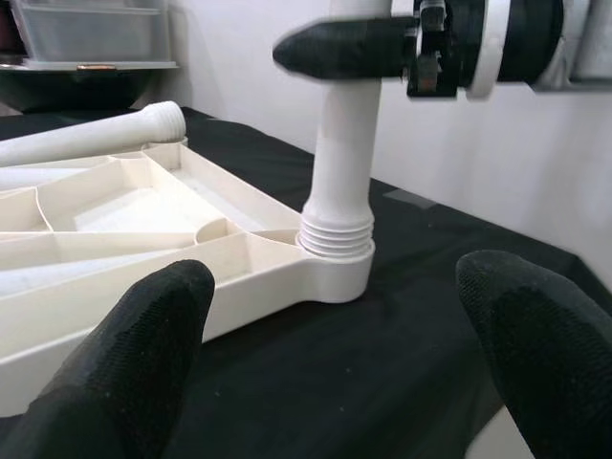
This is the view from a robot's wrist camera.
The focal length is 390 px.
- depth separation the corner socket located at [335, 269] to the spot at pixel [503, 221]: 17 centimeters
- depth order the spot at pixel [193, 165] vs the spot at pixel [217, 90] - farther: the spot at pixel [217, 90]
- viewer distance to the spot at pixel [56, 215]: 38 centimeters
- the spot at pixel [421, 343] observed depth: 28 centimeters
- the spot at pixel [313, 199] depth estimate: 30 centimeters
- camera range to the spot at pixel [54, 31]: 79 centimeters
- dist the spot at pixel [313, 199] to the corner socket located at [335, 269]: 6 centimeters
